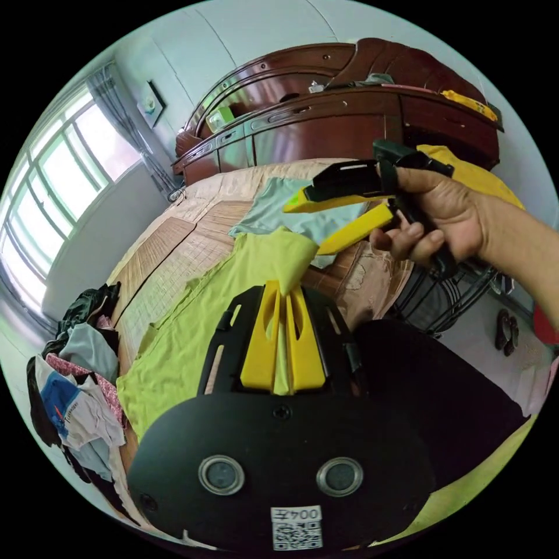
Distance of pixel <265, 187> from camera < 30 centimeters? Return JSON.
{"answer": false}
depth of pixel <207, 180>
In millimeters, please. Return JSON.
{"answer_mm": 1126}
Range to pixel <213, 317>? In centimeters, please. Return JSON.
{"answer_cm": 41.6}
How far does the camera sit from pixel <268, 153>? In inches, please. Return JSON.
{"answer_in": 28.6}
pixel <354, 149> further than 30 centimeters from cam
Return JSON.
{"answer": true}
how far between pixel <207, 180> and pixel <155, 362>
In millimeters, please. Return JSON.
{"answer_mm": 1353}
